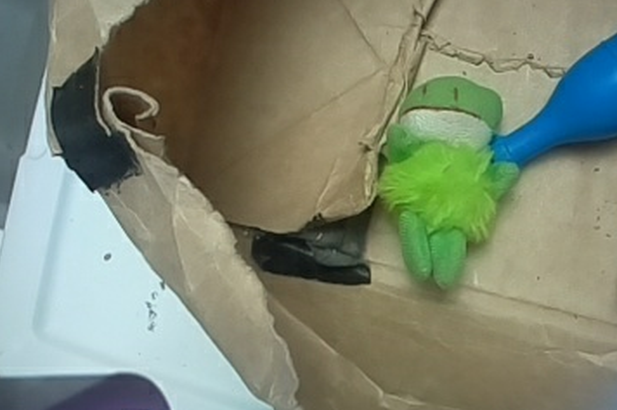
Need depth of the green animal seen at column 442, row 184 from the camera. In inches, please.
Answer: about 7.9in
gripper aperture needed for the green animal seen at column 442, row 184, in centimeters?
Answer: about 4.5cm
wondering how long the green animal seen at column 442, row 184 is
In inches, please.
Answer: about 2.7in
